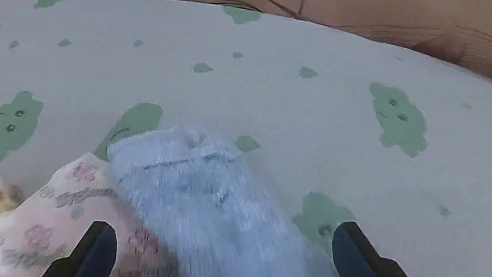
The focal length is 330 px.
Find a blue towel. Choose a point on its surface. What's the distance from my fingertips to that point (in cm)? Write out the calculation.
Where the fingertips would meet: pixel (226, 228), depth ≈ 12.9 cm
Blue towel: pixel (183, 179), depth ≈ 13.1 cm
Ahead = object depth − fingertip depth = 13.1 − 12.9 = 0.2 cm
Right of the fingertips ≈ -1.8 cm
Down from the fingertips ≈ -2.0 cm
Straight-line distance = √(ahead² + right² + down²) = √(0.2² + (-1.8)² + (-2.0)²) = 2.7 cm
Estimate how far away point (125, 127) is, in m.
0.20
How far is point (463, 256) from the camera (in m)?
0.14
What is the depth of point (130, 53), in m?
0.24
